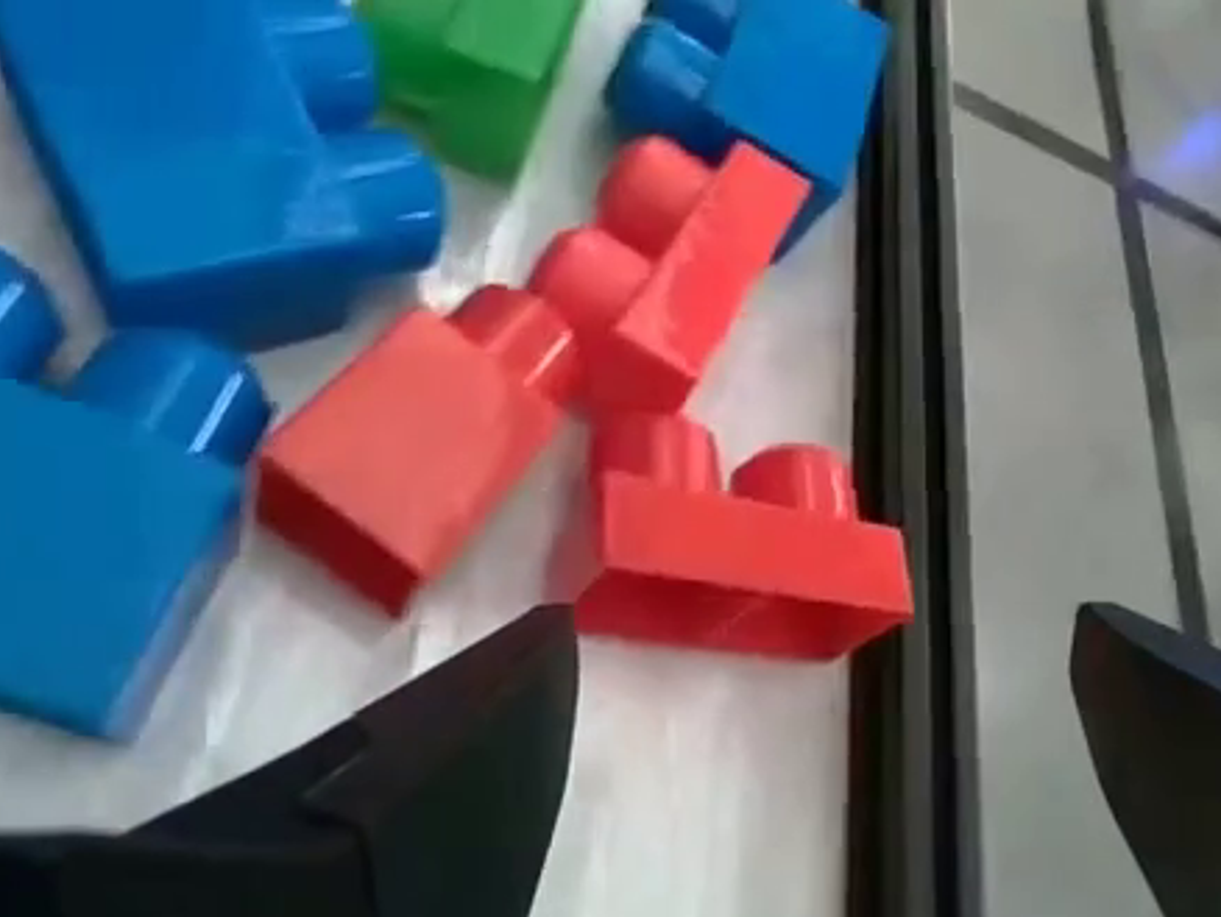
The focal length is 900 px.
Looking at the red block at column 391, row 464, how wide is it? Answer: 0.033 metres
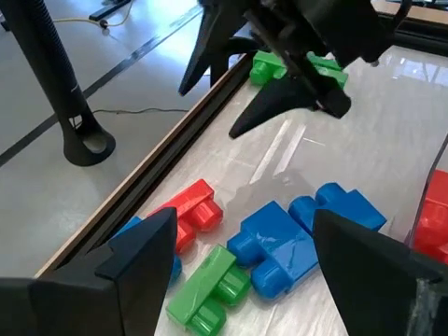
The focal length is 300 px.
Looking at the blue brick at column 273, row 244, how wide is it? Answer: 0.053 metres
